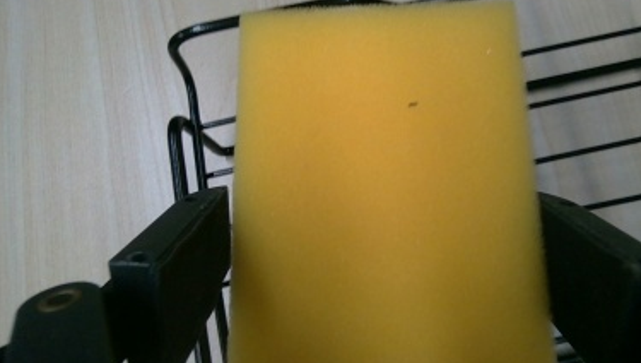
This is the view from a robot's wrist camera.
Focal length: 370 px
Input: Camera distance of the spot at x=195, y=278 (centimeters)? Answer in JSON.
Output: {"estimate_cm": 7.5}
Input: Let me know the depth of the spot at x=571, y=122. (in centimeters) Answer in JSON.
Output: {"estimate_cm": 14.8}
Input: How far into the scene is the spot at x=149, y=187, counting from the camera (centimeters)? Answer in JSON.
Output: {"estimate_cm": 16.1}
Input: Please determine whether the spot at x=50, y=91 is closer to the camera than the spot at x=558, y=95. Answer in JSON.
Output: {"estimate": false}
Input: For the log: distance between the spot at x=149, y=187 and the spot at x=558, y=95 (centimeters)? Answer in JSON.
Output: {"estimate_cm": 17.7}
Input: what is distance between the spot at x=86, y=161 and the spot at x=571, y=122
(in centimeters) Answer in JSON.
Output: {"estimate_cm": 20.8}
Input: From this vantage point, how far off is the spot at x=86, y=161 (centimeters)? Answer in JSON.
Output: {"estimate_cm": 16.6}
